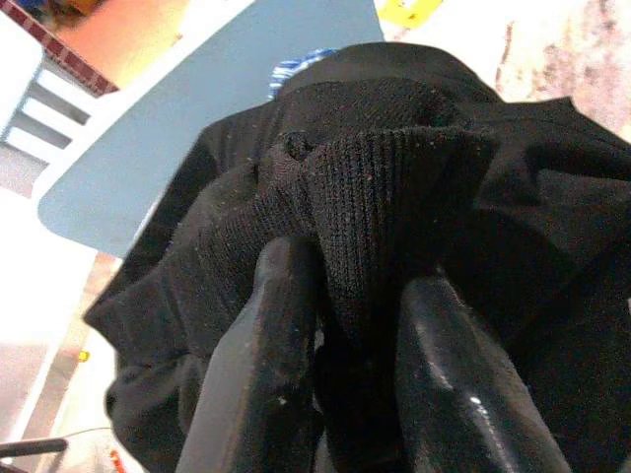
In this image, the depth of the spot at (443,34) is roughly 1.00 m.
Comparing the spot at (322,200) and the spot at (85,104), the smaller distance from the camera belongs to the spot at (322,200).
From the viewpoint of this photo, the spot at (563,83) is 0.81 m away.
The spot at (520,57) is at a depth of 0.87 m.
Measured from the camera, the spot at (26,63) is 0.98 m away.
